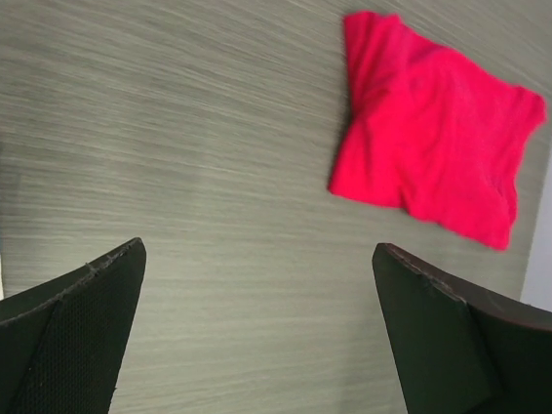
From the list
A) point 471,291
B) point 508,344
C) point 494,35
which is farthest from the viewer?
point 494,35

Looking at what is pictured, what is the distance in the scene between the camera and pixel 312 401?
414 mm

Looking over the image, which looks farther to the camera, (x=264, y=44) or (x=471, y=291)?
(x=264, y=44)

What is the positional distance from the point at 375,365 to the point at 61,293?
0.442 meters

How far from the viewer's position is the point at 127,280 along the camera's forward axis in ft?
0.419

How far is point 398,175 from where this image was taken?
0.414 metres

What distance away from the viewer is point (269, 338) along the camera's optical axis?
1.220 feet

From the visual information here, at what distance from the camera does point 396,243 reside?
1.484ft

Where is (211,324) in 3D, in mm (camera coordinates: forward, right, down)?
(336, -57, 103)

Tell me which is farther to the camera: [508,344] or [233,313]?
[233,313]

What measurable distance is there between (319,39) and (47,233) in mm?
281

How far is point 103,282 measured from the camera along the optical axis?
0.109 meters

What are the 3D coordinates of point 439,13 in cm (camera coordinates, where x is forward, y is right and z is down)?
(43.7, 18.8, -22.3)

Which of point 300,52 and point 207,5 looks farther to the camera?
point 300,52

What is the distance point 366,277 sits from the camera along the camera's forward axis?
17.00 inches

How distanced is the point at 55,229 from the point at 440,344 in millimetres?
256

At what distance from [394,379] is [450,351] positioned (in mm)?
447

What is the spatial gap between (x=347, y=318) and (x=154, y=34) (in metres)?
0.336

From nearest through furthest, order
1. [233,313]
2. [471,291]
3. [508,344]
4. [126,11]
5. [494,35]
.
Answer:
1. [508,344]
2. [471,291]
3. [126,11]
4. [233,313]
5. [494,35]

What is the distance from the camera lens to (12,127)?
0.790ft

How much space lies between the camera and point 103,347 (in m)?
0.109

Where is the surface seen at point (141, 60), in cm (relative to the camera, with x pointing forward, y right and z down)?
(27.7, -9.8, -10.8)

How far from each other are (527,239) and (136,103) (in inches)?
24.66
